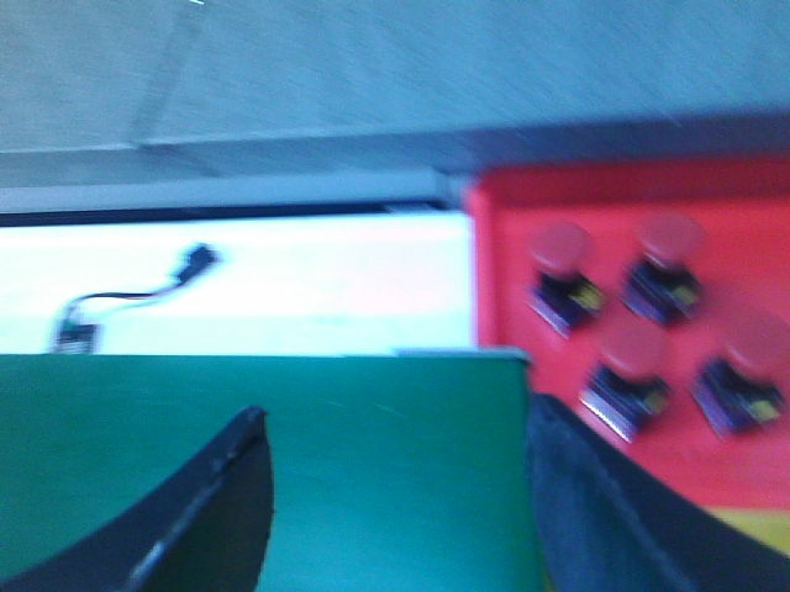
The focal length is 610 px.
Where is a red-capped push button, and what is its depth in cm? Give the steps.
Position in the image: (561, 246)
Edge pixels: (535, 237), (582, 259)
Apparent size = sqrt((582 - 535)**2 + (259 - 237)**2) = 52 px
Real size ~ 3.1 cm
Distance from the camera = focal length * real size / apparent size = 610 * 3.1 / 52 = 36.4 cm
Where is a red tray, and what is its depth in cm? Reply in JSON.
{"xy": [736, 197], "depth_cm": 45.4}
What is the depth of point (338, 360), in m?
0.354
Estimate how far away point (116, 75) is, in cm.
52.9
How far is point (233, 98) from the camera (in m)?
0.484
